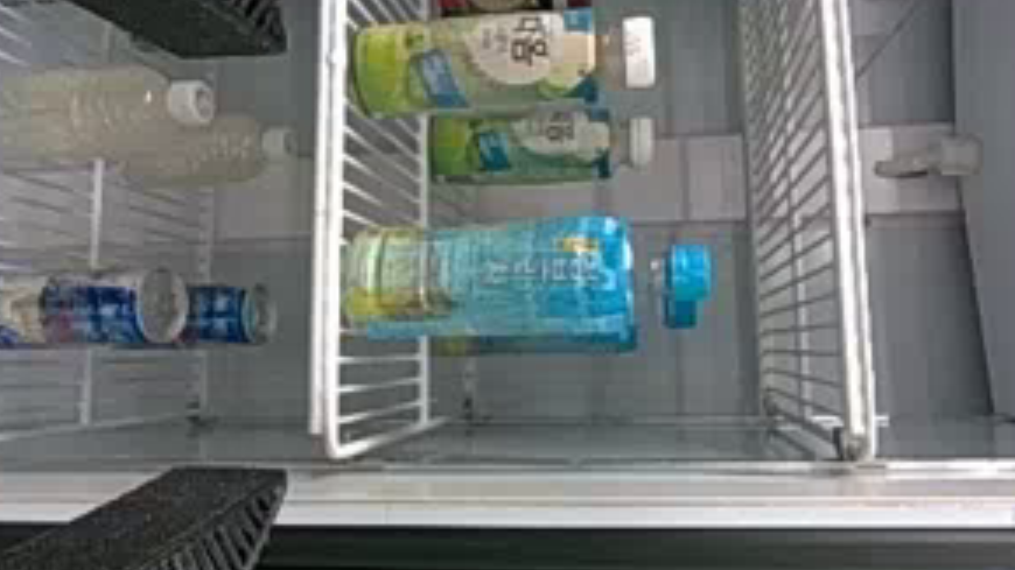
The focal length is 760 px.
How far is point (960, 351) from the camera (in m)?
0.70
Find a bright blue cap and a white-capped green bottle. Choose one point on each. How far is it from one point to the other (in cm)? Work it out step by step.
Bright blue cap: at (691, 260), depth ~ 42.4 cm
White-capped green bottle: at (551, 145), depth ~ 58.7 cm
Offset in the image plane ~ 11.9 cm
Depth offset = 58.7 - 42.4 = 16.3 cm
Distance = sqrt(offset in the image plane**2 + depth offset**2) = sqrt(11.9**2 + 16.3**2) = 20.2 cm
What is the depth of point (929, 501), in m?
0.33
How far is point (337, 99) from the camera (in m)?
0.43
